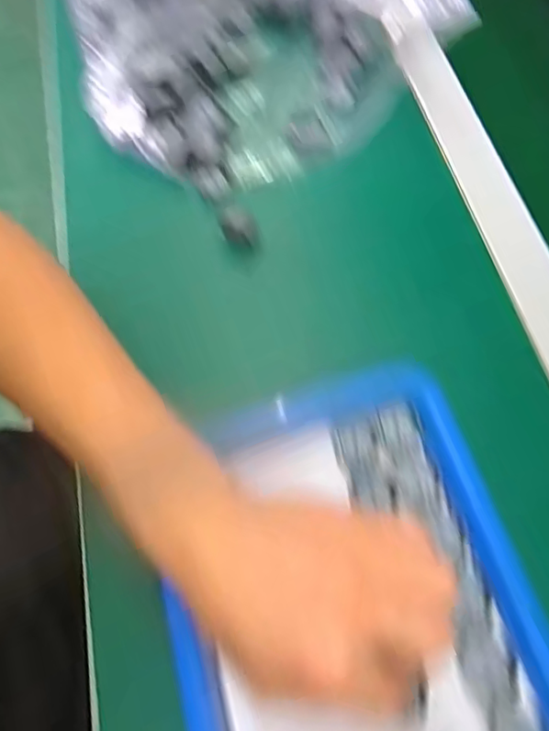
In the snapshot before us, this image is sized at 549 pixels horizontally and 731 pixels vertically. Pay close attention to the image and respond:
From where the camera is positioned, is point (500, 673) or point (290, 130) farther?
point (290, 130)

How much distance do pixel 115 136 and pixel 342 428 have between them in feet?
0.884

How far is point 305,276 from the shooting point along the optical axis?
1.354 ft

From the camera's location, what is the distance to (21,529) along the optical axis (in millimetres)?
479

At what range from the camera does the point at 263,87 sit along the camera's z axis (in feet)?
1.450

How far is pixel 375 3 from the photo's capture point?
0.412m

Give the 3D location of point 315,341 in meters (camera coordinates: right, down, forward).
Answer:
(0.028, -0.020, 0.411)

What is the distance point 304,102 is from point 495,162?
15.8cm

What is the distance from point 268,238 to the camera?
412mm

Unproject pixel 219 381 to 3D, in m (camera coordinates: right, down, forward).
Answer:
(-0.038, 0.007, 0.411)

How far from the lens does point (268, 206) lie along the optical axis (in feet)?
1.359

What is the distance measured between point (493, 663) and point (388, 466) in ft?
0.329

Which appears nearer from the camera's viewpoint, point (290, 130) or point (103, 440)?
point (103, 440)

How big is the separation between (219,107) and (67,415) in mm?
265

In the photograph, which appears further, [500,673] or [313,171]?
[313,171]

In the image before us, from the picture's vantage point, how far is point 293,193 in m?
0.417

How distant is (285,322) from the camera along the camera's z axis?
1.352 feet

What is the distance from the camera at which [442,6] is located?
36.6 cm

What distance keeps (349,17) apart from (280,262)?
21.9cm

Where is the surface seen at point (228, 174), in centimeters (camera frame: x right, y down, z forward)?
(-3.5, -14.4, 41.3)

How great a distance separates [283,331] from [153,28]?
0.249m
